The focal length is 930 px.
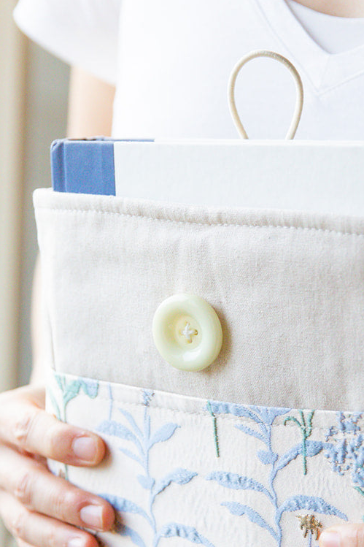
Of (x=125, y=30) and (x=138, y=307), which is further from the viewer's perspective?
(x=125, y=30)

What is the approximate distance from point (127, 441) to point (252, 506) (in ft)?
0.28

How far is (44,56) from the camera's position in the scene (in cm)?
127

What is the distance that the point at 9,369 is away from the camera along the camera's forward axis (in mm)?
1139

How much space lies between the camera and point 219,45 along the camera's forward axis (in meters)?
0.62

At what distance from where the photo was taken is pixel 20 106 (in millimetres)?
1113

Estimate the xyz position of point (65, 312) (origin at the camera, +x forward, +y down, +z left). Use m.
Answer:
(0.55, 0.02, 0.07)

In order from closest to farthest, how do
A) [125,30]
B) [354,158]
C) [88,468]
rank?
1. [354,158]
2. [88,468]
3. [125,30]

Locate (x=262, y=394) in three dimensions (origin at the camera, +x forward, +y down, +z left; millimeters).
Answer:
(492, 65, -43)

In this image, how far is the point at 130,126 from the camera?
2.22 feet

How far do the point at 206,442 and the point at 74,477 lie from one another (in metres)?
0.10

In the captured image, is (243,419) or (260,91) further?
(260,91)

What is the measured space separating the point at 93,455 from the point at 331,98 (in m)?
0.26

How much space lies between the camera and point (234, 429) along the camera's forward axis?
499 mm

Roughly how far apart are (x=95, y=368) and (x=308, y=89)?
0.22 meters

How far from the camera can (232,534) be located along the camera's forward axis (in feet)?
1.66

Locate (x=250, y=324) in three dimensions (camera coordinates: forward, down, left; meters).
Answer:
(0.49, 0.03, -0.04)

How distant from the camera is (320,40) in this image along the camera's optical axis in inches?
23.5

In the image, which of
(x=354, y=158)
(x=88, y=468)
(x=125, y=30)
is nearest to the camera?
(x=354, y=158)

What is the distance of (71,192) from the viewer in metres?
0.54

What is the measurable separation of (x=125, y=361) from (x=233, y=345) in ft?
0.24

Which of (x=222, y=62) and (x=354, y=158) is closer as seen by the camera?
(x=354, y=158)

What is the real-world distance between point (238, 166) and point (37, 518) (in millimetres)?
268
